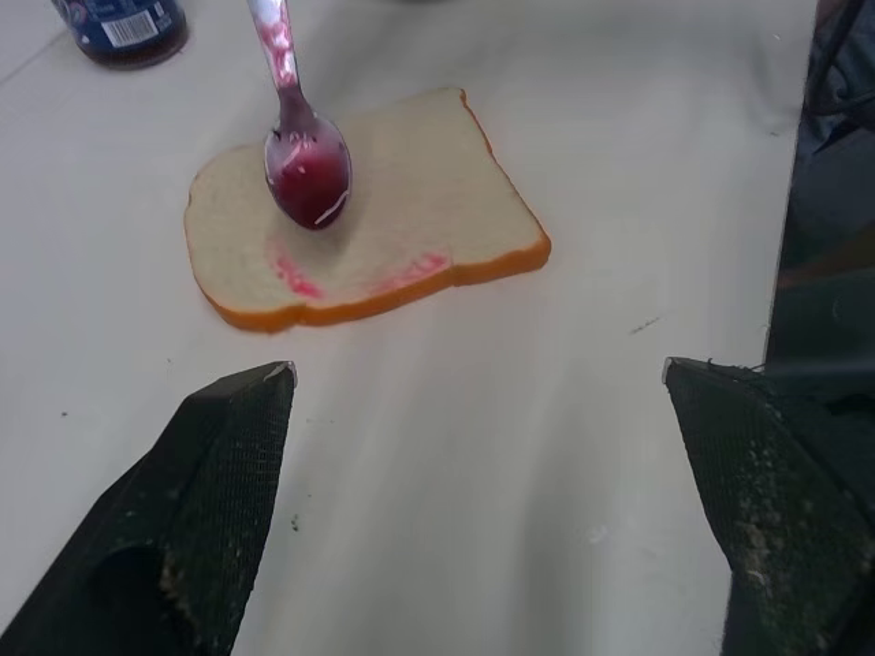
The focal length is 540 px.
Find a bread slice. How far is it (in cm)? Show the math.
Location: (432, 219)
Opposite edges: (192, 262), (505, 174)
Apparent span = √((505 - 192)² + (262 - 174)²) = 325 px
Physical span ≈ 13.3 cm
Depth = focal length · physical span / apparent span = 540 · 13.3 / 325 = 22.1 cm
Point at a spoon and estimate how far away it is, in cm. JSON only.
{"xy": [308, 167], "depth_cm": 17.8}
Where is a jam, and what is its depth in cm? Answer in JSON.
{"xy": [119, 33], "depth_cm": 26.9}
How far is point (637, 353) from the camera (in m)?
0.20
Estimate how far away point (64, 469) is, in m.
0.18
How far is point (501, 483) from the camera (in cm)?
17.4
